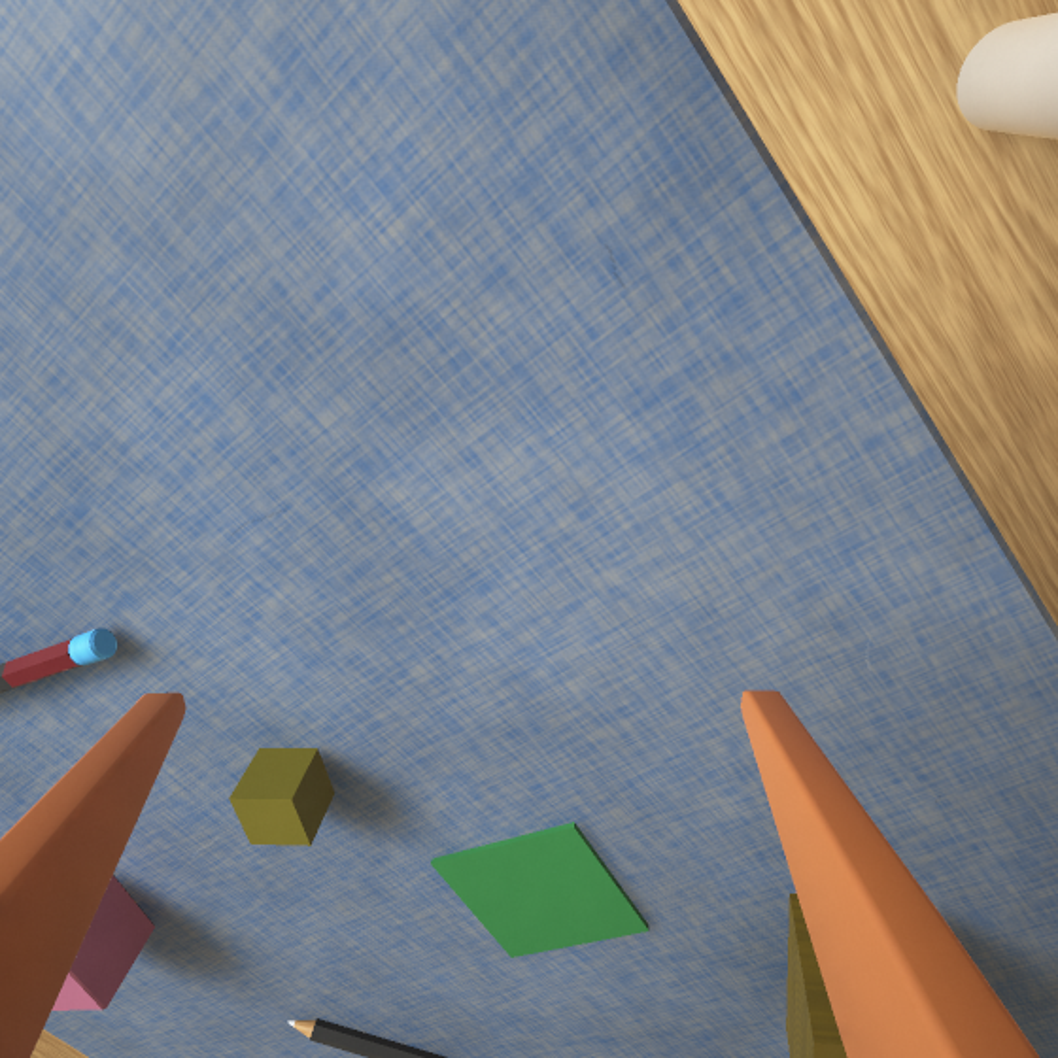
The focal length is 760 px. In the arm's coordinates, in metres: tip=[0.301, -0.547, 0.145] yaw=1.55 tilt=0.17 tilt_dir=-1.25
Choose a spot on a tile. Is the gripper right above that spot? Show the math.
Tile: pixel (541, 890)
Going straight down, the gripper lands at: (528, 495)
Error right in the image ≈ 0.008 m
Error up in the image ≈ -0.172 m
Image right, in the arm's axes = (cos(yaw), sin(yaw)) = (cos(1.55), sin(1.55)) = (0.021, 1.000)
Image up, in the arm's axes = (-sin(yaw), cos(yaw)) = (-1.000, 0.021)
Move = error right × image right + error up × image up = 0.008 × (0.021, 1.000) + (-0.172) × (-1.000, 0.021) = (0.172, 0.004) m
New position = tip + move = (0.301, -0.547) + (0.172, 0.004) = (0.473, -0.543) m
Length of the move = √(0.172² + 0.004²) = 0.172 m
Lined up (within 0.02 m)? 0.172 ≥ 0.02, so no
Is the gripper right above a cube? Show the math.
Cube: pixel (282, 796)
Going straight down, the gripper lands at: (528, 495)
Error right in the image ≈ -0.081 m
Error up in the image ≈ -0.111 m
Image right, in the arm's axes = (cos(yaw), sin(yaw)) = (cos(1.55), sin(1.55)) = (0.021, 1.000)
Image up, in the arm's axes = (-sin(yaw), cos(yaw)) = (-1.000, 0.021)
Move = error right × image right + error up × image up = -0.081 × (0.021, 1.000) + (-0.111) × (-1.000, 0.021) = (0.109, -0.083) m
New position = tip + move = (0.301, -0.547) + (0.109, -0.083) = (0.410, -0.630) m
Length of the move = √(0.109² + (-0.083)²) = 0.137 m
Lined up (within 0.02 m)? 0.137 ≥ 0.02, so no
